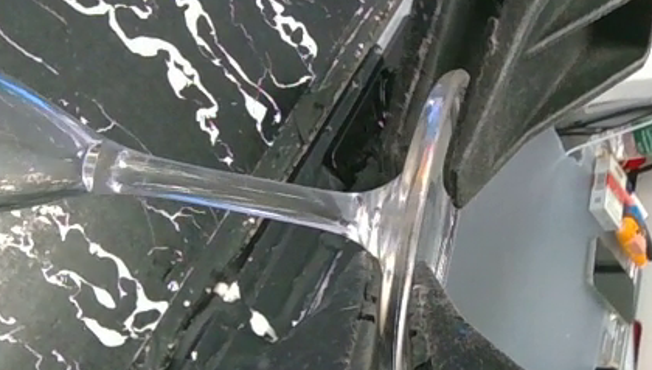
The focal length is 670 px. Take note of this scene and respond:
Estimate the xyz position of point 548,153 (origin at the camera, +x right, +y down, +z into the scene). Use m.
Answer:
(0.275, -0.039, 0.801)

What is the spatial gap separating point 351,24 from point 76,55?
0.247 meters

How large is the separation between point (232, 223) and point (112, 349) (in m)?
0.110

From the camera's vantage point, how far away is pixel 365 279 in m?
0.121

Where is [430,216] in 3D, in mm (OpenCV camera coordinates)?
(22, 6, 134)

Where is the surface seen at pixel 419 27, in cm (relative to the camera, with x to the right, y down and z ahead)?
(2.1, -3.5, 15.0)

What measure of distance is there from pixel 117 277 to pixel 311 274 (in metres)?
0.149

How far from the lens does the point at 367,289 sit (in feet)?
0.376

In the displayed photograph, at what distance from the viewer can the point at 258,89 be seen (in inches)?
18.77

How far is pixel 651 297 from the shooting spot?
2673 mm

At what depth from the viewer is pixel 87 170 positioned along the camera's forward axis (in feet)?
0.553

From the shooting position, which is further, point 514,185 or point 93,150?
point 514,185

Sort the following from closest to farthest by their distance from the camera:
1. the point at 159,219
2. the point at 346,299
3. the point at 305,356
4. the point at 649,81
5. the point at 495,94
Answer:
the point at 305,356, the point at 346,299, the point at 495,94, the point at 159,219, the point at 649,81

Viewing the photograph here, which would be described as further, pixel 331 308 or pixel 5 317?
pixel 5 317

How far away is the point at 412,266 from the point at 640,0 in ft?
0.311

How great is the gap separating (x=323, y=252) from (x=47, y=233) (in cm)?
20.0

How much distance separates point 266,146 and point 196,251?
93 millimetres

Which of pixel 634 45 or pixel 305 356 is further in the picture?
pixel 634 45

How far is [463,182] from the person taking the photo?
0.141 m

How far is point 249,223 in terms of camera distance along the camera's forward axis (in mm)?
458

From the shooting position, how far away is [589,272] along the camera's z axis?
0.825 meters

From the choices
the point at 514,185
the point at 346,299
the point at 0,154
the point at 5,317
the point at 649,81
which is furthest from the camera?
the point at 514,185

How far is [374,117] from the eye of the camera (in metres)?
0.554
